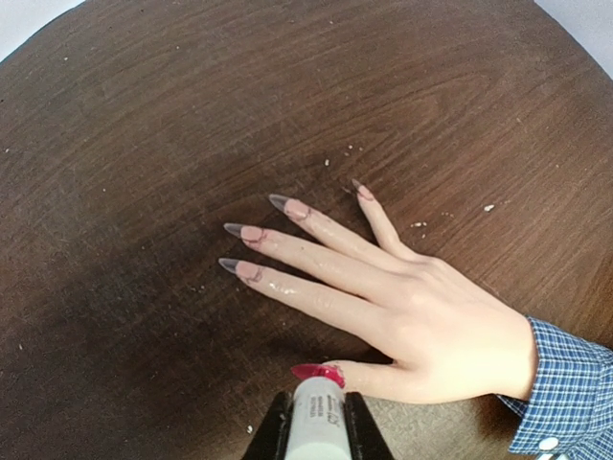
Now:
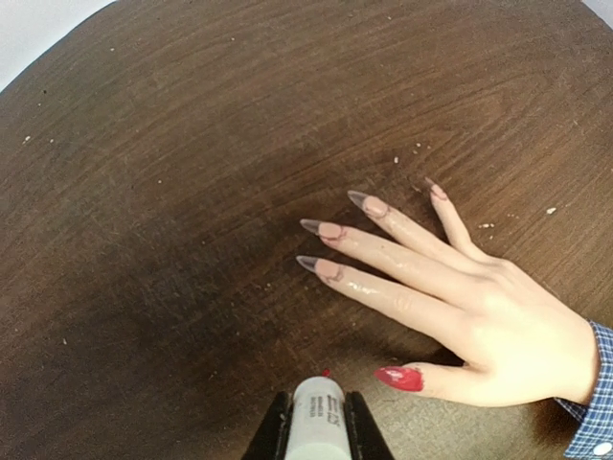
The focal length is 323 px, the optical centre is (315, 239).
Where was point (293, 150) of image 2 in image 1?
[227, 156]
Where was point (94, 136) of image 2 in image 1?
[46, 146]
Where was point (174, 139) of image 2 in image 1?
[118, 148]
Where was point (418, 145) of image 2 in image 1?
[349, 147]
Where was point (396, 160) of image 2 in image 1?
[326, 163]
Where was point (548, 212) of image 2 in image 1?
[485, 209]
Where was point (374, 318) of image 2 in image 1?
[302, 318]
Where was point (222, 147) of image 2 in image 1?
[162, 154]
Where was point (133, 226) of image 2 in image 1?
[80, 233]
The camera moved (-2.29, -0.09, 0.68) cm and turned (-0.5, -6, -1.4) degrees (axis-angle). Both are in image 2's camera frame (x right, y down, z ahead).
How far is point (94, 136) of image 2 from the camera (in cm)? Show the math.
In image 1: (46, 146)
Lens distortion: too large to triangulate
Estimated depth ~ 23.7 cm
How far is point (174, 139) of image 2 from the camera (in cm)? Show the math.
In image 1: (118, 148)
Lens distortion: too large to triangulate
Estimated depth ~ 22.7 cm
